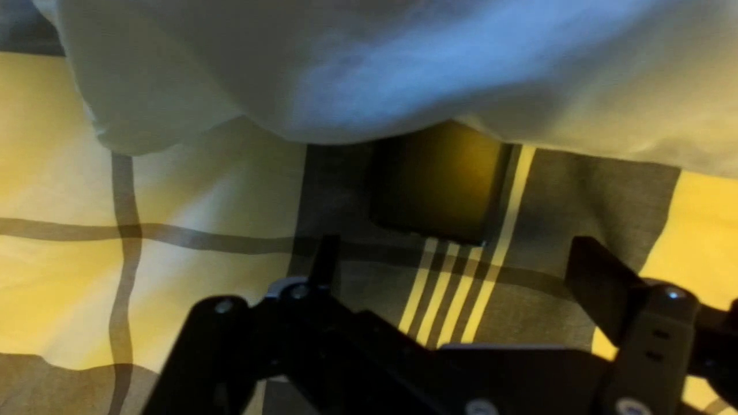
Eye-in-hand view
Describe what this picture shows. A dark, boxy object lies partly under a pale piece of fabric on a yellow, white and dark grey plaid cloth, with black gripper parts at the bottom of the view.
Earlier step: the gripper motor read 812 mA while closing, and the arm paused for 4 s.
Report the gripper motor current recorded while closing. 812 mA
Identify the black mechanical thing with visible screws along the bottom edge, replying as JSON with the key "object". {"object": "robot gripper"}
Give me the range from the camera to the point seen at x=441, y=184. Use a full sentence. The camera sees the point seen at x=441, y=184 at a depth of 0.163 metres.
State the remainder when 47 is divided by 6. The remainder is 5.
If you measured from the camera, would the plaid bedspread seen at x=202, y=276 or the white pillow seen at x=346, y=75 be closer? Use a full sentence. Measured from the camera, the closer of the plaid bedspread seen at x=202, y=276 and the white pillow seen at x=346, y=75 is the white pillow.
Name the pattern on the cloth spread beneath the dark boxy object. Plaid with stripes
